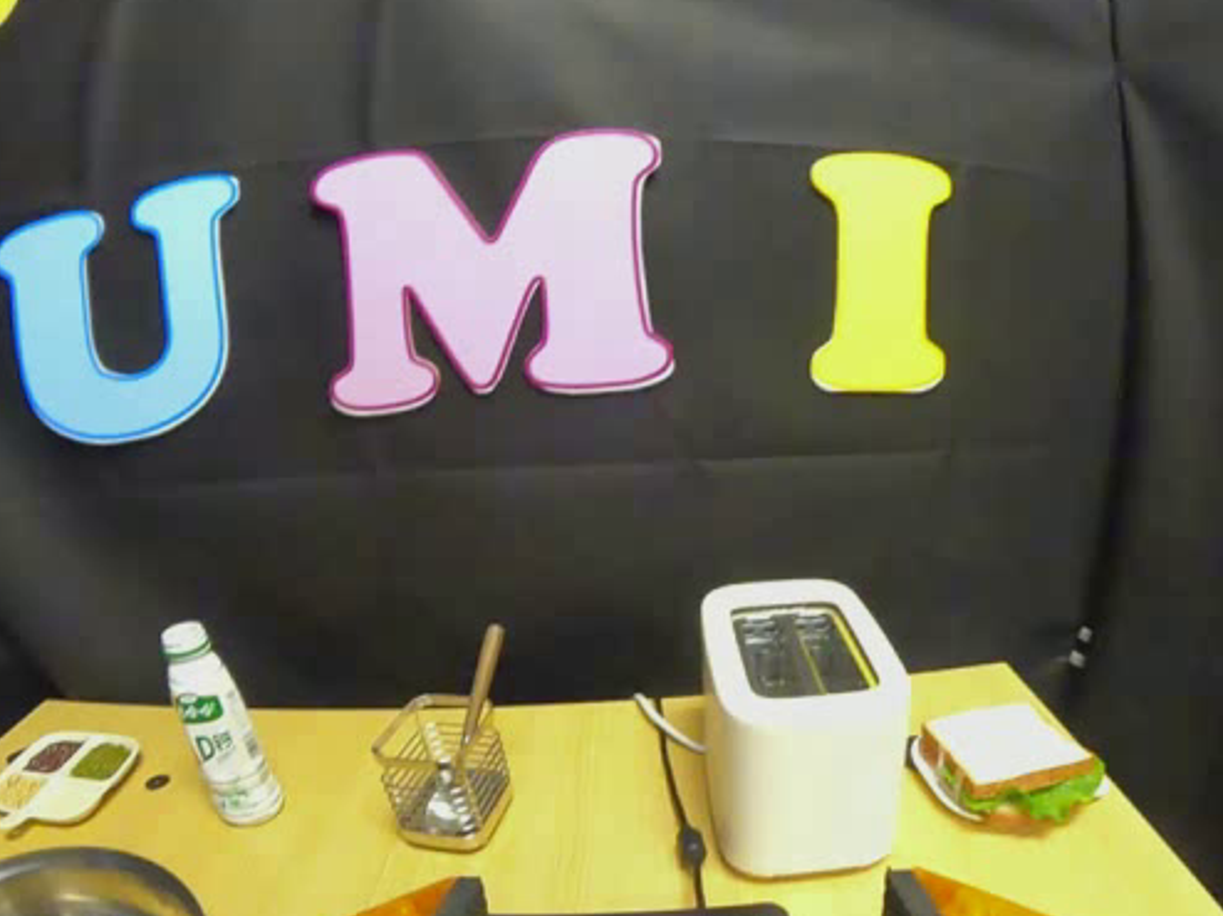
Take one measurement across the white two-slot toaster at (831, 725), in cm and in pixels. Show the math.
True span ≈ 13.1 cm
Endpoints: (706, 729), (909, 724)
Span in pixels = √((909 - 706)² + (729 - 724)²) = 203 px
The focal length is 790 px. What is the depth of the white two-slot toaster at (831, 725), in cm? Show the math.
Distance from the camera = focal length · true span / span in pixels = 790 · 13.1 / 203 = 51.0 cm
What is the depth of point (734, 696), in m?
0.501
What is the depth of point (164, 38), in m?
0.618
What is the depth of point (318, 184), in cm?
73.0
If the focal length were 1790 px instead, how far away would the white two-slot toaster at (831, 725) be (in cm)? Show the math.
Distance from the camera = focal length · true span / span in pixels = 1790 · 13.1 / 203 = 115.5 cm
